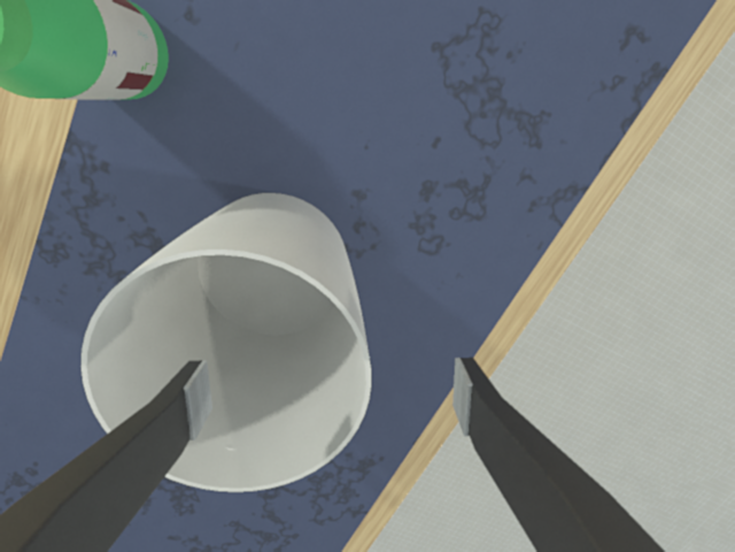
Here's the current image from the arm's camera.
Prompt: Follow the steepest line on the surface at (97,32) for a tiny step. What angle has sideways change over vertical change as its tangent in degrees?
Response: 1°.

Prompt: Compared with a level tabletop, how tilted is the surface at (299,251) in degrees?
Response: 89°.

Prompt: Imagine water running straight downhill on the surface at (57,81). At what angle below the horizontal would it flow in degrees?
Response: 66°.

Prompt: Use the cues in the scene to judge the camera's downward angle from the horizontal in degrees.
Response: 69°.

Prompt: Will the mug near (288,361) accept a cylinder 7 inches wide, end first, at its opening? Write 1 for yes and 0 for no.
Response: 0

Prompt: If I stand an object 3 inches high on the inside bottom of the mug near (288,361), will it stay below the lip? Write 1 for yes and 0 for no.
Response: 1

